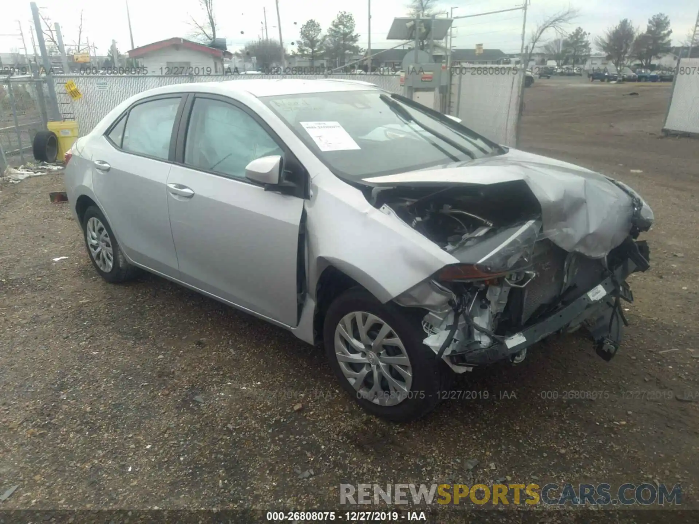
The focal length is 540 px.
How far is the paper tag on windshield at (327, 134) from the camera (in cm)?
328.5
